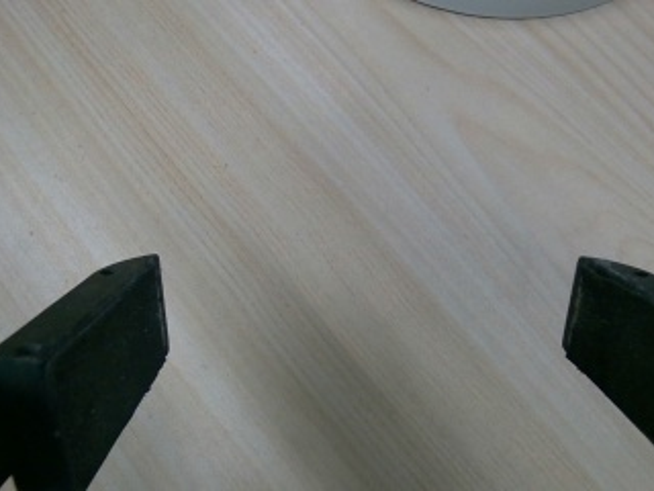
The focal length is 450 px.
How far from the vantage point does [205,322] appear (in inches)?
5.86

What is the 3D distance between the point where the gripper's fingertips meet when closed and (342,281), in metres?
0.04

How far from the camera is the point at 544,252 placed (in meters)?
0.16

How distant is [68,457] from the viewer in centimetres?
6.1

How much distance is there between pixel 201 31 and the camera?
17.0cm

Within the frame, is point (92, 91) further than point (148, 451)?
Yes

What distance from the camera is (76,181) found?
0.512 ft

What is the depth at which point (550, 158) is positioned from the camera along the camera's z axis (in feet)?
0.55

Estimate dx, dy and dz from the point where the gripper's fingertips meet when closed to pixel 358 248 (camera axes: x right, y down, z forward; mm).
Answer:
(2, -5, 44)

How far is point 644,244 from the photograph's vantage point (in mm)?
162

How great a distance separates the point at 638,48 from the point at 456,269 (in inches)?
4.74

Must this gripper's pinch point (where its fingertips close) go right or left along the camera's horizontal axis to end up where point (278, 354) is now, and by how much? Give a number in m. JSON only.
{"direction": "left", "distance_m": 0.025}

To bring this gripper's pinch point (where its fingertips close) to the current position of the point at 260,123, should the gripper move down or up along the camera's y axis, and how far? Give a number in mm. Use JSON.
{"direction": "up", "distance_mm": 51}

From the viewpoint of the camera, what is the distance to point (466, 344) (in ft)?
0.50

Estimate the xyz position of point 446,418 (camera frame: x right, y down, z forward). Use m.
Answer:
(0.040, 0.057, 0.147)

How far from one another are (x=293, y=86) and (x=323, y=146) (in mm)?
26

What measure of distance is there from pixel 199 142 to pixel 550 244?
132mm

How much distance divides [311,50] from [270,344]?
0.11m

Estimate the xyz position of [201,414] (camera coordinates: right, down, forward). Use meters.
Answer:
(-0.041, 0.055, 0.143)

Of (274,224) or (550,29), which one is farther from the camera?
(550,29)

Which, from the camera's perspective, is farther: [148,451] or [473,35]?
[473,35]

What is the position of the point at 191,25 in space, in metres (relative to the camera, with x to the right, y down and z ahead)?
(-0.052, -0.085, 0.170)

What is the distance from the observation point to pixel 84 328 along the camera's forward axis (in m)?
0.06

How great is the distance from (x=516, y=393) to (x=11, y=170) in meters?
0.19

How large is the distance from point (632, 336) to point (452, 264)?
8.0 centimetres
